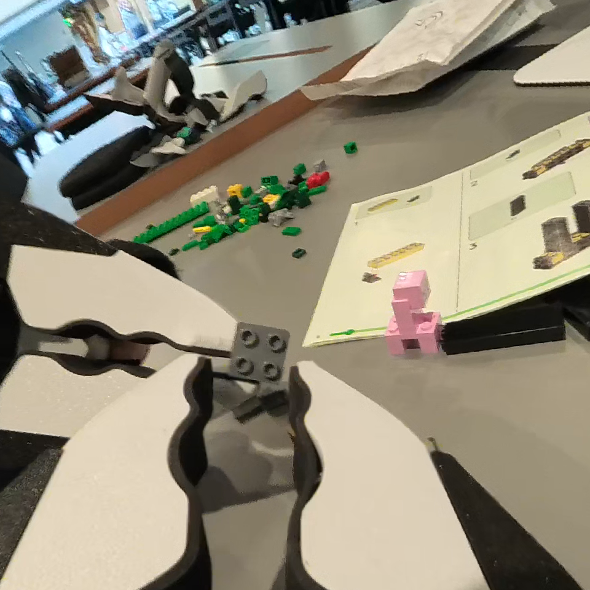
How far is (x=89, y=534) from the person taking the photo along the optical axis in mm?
67

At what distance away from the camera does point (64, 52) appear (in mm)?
4683

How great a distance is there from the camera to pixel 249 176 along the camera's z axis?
61.7 cm

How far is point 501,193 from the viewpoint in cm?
33.7

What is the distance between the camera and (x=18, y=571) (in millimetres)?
60

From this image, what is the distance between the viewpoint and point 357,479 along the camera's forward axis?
84mm

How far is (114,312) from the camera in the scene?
0.500ft

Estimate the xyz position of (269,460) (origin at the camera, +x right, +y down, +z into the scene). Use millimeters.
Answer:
(-13, 81, 225)

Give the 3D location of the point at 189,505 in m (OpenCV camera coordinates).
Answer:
(-0.018, 0.035, 0.075)

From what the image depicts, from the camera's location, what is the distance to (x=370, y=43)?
0.782 m

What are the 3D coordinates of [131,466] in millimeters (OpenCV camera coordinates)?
(-30, 31, 82)

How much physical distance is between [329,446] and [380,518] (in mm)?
19

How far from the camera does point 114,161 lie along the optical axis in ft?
2.307
